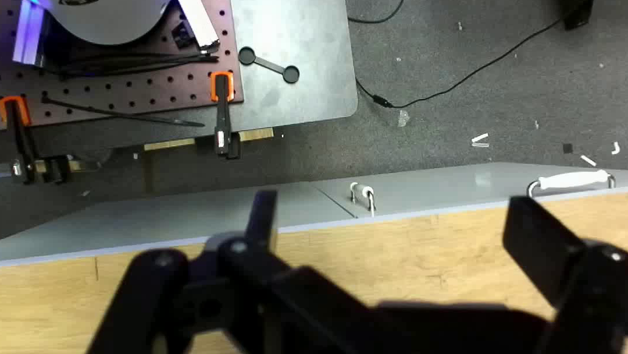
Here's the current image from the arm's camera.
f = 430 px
<question>If you stretched a string from pixel (613, 193) straight to pixel (492, 294), how long would it be? No need to be exact.</question>
<answer>~19 centimetres</answer>
<question>which is deeper pixel (492, 294) or pixel (591, 99)</question>
<answer>pixel (591, 99)</answer>
<question>What depth does the camera see pixel (19, 152) at? No need to be exact.</question>
<answer>~54 centimetres</answer>
<question>does pixel (613, 193) exceed 40 centimetres in distance from the camera
Answer yes or no.</question>
<answer>yes</answer>
<question>I need to know which is nearer the camera, pixel (595, 142) or pixel (160, 97).</question>
<answer>pixel (160, 97)</answer>
<question>If I drew a straight line from pixel (595, 142) to pixel (19, 152), how long would it be? No need to be exact.</question>
<answer>~172 centimetres</answer>
